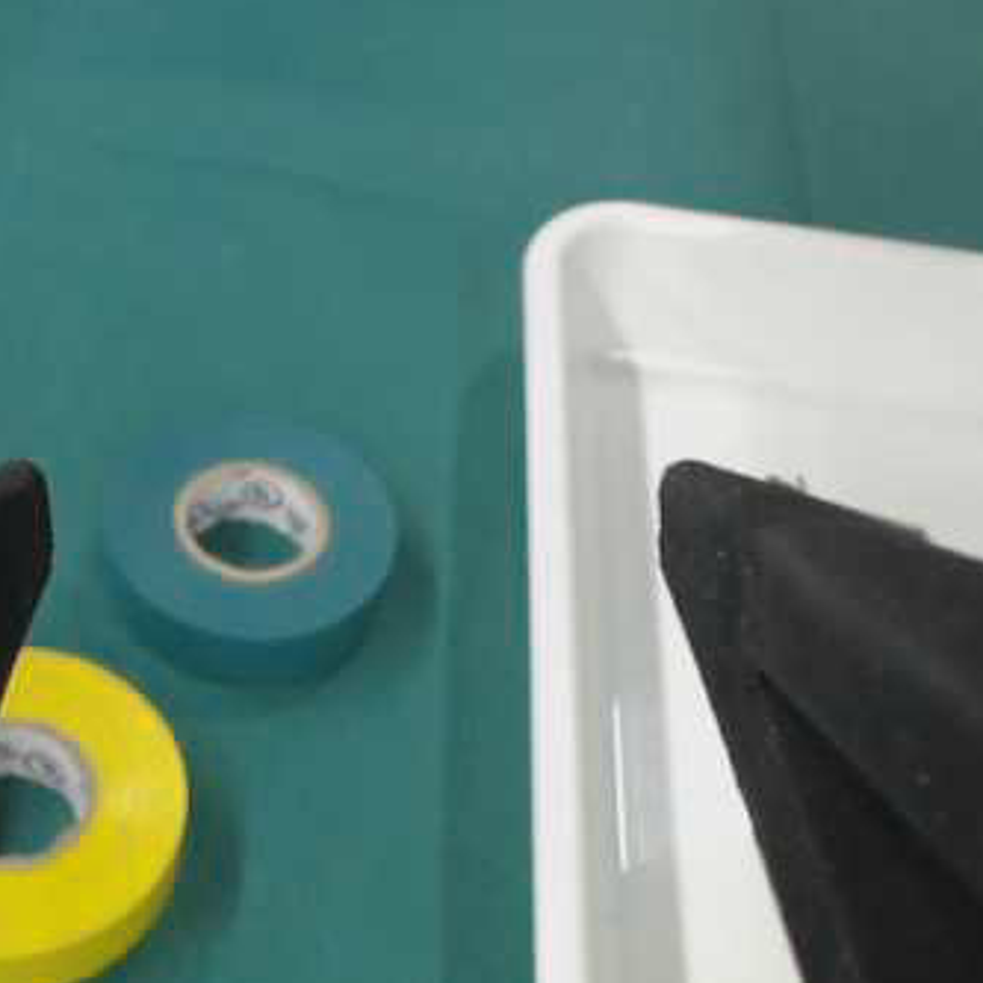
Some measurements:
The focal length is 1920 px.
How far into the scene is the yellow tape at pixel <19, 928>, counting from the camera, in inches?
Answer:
The depth is 14.7 inches.
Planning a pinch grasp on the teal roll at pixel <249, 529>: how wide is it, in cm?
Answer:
Around 6.7 centimeters across.
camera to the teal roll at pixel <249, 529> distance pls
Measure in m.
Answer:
About 0.473 meters.
